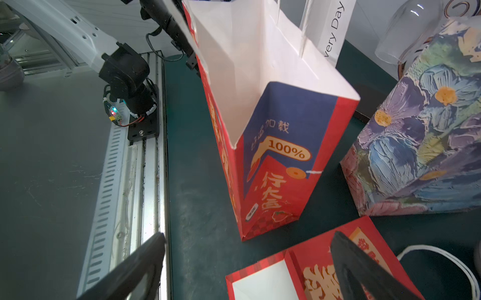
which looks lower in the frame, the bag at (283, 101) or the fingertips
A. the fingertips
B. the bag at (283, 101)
A.

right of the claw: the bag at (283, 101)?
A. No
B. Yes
B.

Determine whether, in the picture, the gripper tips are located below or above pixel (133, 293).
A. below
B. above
B.

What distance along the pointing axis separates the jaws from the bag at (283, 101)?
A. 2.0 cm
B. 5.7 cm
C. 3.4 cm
B.

